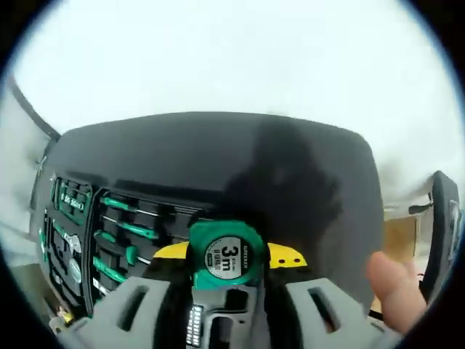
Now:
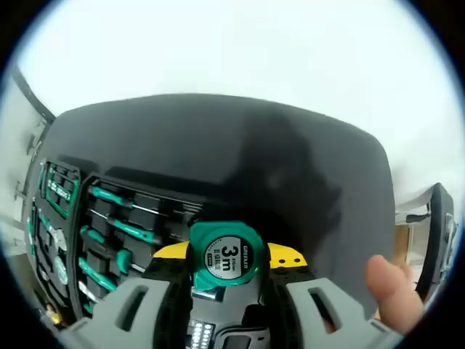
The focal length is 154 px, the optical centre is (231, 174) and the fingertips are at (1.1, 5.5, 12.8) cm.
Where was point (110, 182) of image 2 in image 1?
[118, 192]
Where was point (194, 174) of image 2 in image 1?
[199, 185]
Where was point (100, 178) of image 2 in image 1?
[109, 190]
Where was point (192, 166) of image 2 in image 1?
[197, 177]
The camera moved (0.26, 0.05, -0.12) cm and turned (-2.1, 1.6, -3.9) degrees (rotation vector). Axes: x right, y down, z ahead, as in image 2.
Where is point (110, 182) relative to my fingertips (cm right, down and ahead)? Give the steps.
Same point in image 1: (118, 192)
Lens distortion: too large to triangulate
Estimated depth: about 19.3 cm
Right of the camera: about -19.7 cm
Down from the camera: about 1.2 cm
From the fingertips = (right, down, depth) - fingertips = (-19.7, 1.2, 19.3) - (1.1, 5.5, 12.8) = (-20.8, -4.3, 6.5) cm
Would closing now pinch that exact spot? no
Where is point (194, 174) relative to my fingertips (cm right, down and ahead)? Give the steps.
Same point in image 1: (199, 185)
Lens distortion: small
Without the rotation = (199, 185) rotated by (2.1, -1.6, 3.9) degrees = (194, 177)
Shift in y = 177 - 174 = 3 px, too small to triangulate
Estimated depth: about 20.6 cm
Right of the camera: about -5.1 cm
Down from the camera: about 0.0 cm
From the fingertips = (right, down, depth) - fingertips = (-5.1, 0.0, 20.6) - (1.1, 5.5, 12.8) = (-6.2, -5.5, 7.8) cm
Would closing now pinch that exact spot? no
